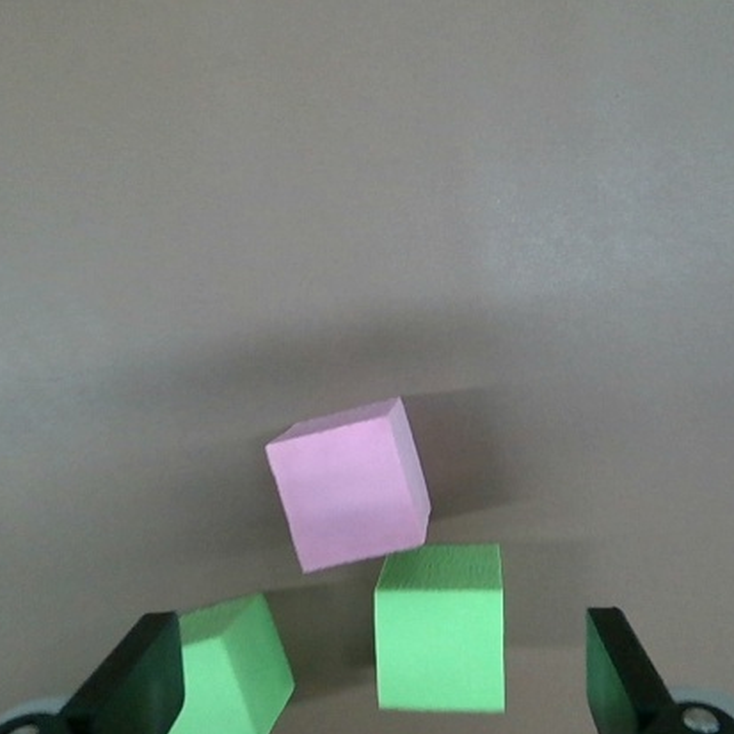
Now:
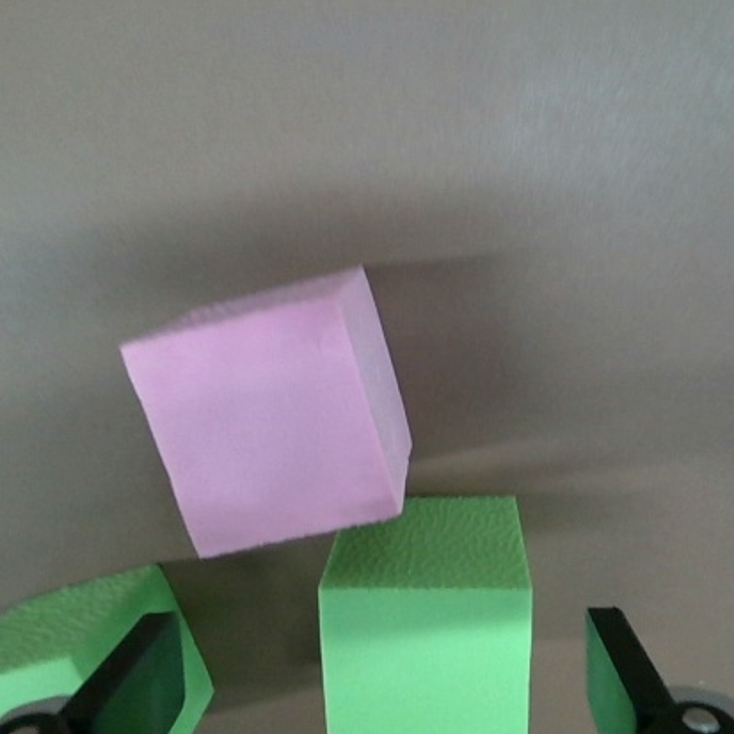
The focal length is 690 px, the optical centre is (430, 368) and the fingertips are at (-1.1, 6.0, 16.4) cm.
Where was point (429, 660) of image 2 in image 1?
[441, 639]
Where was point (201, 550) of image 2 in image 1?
[305, 567]
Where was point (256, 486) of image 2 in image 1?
[340, 527]
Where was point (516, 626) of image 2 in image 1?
[494, 615]
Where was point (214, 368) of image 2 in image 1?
[317, 458]
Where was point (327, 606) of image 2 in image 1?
[380, 603]
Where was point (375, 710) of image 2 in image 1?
[409, 673]
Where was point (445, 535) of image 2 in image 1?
[452, 563]
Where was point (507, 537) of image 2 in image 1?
[491, 565]
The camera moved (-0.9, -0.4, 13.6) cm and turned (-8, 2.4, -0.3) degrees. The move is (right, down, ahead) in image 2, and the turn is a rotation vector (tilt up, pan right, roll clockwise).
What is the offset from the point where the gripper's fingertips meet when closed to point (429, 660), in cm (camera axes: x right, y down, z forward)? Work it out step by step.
Same point in image 1: (441, 639)
Lens distortion: small
Corrected for the turn = (441, 639) rotated by (8, -2.4, 0.3) degrees = (411, 533)
Shift in y = 533 − 660 = -127 px
Pixels from centre = 533 − 368 = 165 px
Depth = (focal length × move down − pixels from centre × move ahead) / shift = (690 × (-0.4) − 165 × 13.6) / (-127) = (-276 − 2244) / (-127) = -2520 / (-127) = 19.8 cm
Right of the camera = (x − centre x) × depth / focal length = (429 − 430) × 19.8 / 690 = 0.0 cm
Down from the camera = (y − centre y) × depth / focal length = (660 − 368) × 19.8 / 690 = 8.4 cm
From the fingertips = (right, down, depth) − fingertips = (0.0, 8.4, 19.8) − (-1.1, 6.0, 16.4) = (1.1, 2.4, 3.4) cm
If I closed now, would that point be between the fingertips? no
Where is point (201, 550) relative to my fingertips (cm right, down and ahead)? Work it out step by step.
Same point in image 1: (305, 567)
Lens distortion: small
Corrected for the turn = (305, 567) rotated by (8, -2.4, 0.3) degrees = (278, 467)
Shift in y = 467 − 550 = -83 px
Pixels from centre = 467 − 368 = 99 px
Depth = (focal length × move down − pixels from centre × move ahead) / shift = (690 × (-0.4) − 99 × 13.6) / (-83) = (-276 − 1346.4) / (-83) = -1622.4 / (-83) = 19.5 cm
Right of the camera = (x − centre x) × depth / focal length = (201 − 430) × 19.5 / 690 = -6.5 cm
Down from the camera = (y − centre y) × depth / focal length = (550 − 368) × 19.5 / 690 = 5.1 cm
From the fingertips = (right, down, depth) − fingertips = (-6.5, 5.1, 19.5) − (-1.1, 6.0, 16.4) = (-5.4, -0.9, 3.1) cm
If I closed now, would that point be between the fingertips? no
